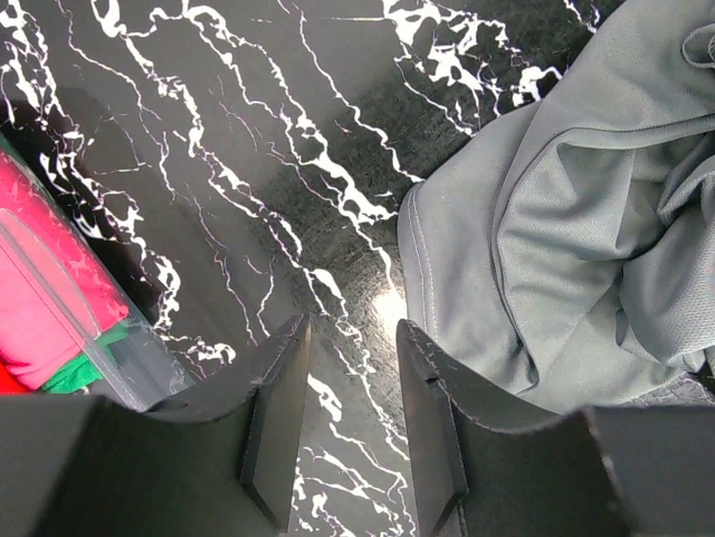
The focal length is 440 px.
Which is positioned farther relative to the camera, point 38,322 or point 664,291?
point 38,322

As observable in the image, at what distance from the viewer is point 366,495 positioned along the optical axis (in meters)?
0.334

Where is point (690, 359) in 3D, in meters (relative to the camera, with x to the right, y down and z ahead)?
(0.178, 0.047, 0.231)

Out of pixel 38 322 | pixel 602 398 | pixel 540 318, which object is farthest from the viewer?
pixel 38 322

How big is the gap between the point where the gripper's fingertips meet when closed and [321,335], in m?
0.172

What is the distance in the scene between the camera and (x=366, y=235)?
298 millimetres

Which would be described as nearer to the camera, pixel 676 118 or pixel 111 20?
pixel 676 118

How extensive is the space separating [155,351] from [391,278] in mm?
191

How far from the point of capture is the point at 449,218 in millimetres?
266

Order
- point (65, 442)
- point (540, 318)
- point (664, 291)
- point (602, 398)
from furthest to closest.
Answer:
point (602, 398), point (540, 318), point (664, 291), point (65, 442)

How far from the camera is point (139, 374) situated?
339 mm

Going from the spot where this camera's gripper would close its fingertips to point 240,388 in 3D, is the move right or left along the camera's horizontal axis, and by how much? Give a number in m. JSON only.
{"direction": "left", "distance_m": 0.021}

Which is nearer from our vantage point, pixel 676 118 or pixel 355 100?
pixel 676 118

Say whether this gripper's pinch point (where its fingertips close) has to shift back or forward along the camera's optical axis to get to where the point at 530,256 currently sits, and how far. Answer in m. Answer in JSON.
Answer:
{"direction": "forward", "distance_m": 0.099}

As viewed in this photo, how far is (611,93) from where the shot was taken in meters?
0.223

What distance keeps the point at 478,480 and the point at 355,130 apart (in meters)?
0.263

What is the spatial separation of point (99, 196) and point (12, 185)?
0.053 meters

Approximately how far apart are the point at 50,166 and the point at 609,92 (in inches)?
15.14

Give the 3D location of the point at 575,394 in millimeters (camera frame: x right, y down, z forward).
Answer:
(146, 82, 290)

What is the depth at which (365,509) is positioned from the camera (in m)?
0.336

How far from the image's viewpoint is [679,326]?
7.75 inches

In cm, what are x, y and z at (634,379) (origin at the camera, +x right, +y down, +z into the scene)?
(17.9, 7.0, 28.0)

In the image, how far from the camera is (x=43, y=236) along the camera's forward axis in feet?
1.013

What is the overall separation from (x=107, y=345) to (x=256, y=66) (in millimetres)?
235

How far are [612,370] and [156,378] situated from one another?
0.329 meters

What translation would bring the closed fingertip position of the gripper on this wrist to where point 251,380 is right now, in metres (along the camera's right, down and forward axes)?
(-0.020, 0.003, -0.061)

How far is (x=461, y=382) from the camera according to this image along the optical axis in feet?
0.295
